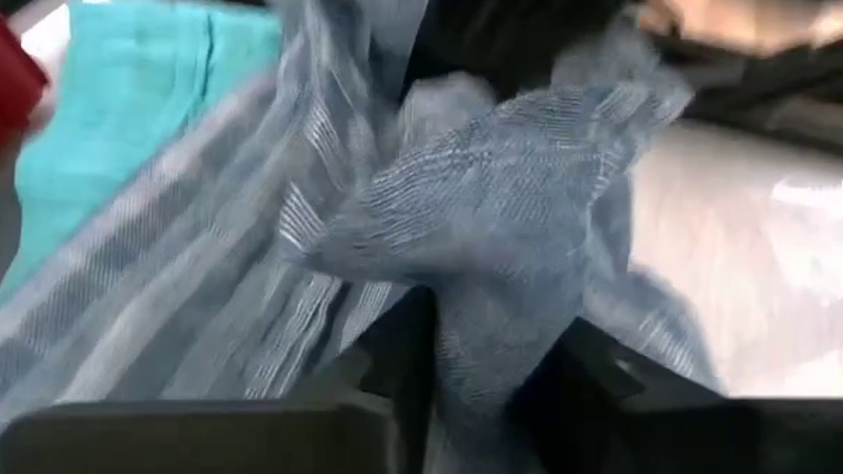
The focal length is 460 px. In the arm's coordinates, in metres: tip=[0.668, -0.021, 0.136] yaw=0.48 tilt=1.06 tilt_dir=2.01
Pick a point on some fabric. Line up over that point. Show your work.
Fabric: at (451, 191)
Going straight down, the gripper lands at: (471, 308)
Offset right in the picture ≈ -0.009 m
Offset up in the picture ≈ -0.001 m
Picture right, in the arm's axes = (cos(yaw), sin(yaw)) = (cos(0.48), sin(0.48)) = (0.887, 0.462)
Picture up, in the arm's axes = (-sin(yaw), cos(yaw)) = (-0.462, 0.887)
Move = offset right × picture right + offset up × picture up = -0.009 × (0.887, 0.462) + (-0.001) × (-0.462, 0.887) = (-0.008, -0.005) m
Goal = tip + move = (0.668, -0.021) + (-0.008, -0.005) = (0.660, -0.026) m
Length of the move = √((-0.008)² + (-0.005)²) = 0.009 m
Lined up before the move (within 0.02 m)? 0.009 < 0.02, so yes
